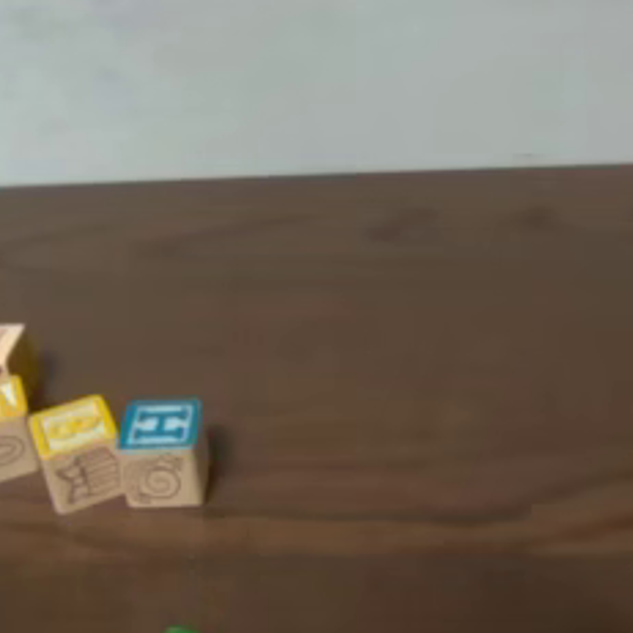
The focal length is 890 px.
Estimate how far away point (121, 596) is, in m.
0.31
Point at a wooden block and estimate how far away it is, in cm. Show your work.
Location: (72, 428)
Opposite edges: (65, 407), (97, 503)
Apparent span = √((97 - 65)² + (503 - 407)²) = 101 px
True span ≈ 4.0 cm
Distance from the camera = focal length × true span / apparent span = 890 × 4.0 / 101 = 35.2 cm
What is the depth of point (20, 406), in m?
0.36
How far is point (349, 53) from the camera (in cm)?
56.4
